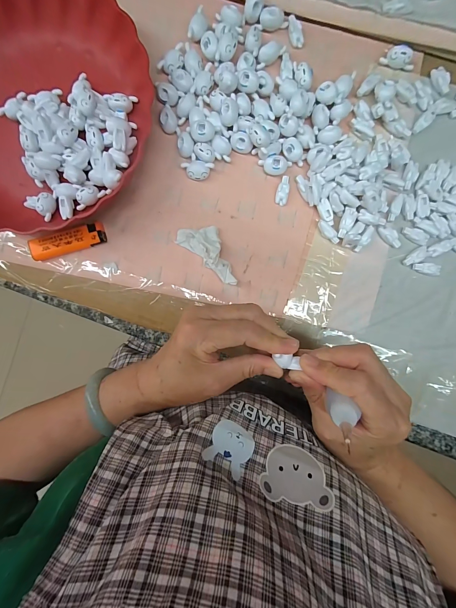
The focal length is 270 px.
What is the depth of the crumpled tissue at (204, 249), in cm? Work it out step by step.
Edges: (177, 231), (237, 282)
Physical size ≈ 8.3 cm
Size in pixels = √((237 − 177)² + (282 − 231)²) = 79 px
Distance = focal length × physical size / size in pixels = 270 × 8.3 / 79 = 28.4 cm
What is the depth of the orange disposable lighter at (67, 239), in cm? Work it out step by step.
Edges: (29, 252), (104, 231)
Physical size ≈ 8.5 cm
Size in pixels = √((104 − 29)² + (252 − 231)²) = 78 px
Distance = focal length × physical size / size in pixels = 270 × 8.5 / 78 = 29.4 cm
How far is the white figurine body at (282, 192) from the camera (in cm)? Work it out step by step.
Edges: (286, 175), (279, 205)
Physical size ≈ 3.3 cm
Size in pixels = √((286 − 279)² + (205 − 175)²) = 31 px
Distance = focal length × physical size / size in pixels = 270 × 3.3 / 31 = 28.7 cm
